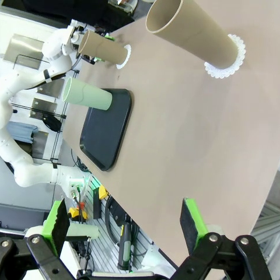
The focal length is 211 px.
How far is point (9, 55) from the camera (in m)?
3.598
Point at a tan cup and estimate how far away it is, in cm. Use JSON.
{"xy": [191, 32], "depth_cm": 26.0}
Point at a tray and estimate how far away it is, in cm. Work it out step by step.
Pixel: (105, 131)
Endpoints: (94, 162), (116, 89)
Apparent span = √((116 − 94)² + (162 − 89)²) = 76 px
Actual span ≈ 26.3 cm
Depth = focal length × actual span / apparent span = 211 × 26.3 / 76 = 73.0 cm
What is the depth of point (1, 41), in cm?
343.2
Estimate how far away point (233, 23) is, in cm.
32.6
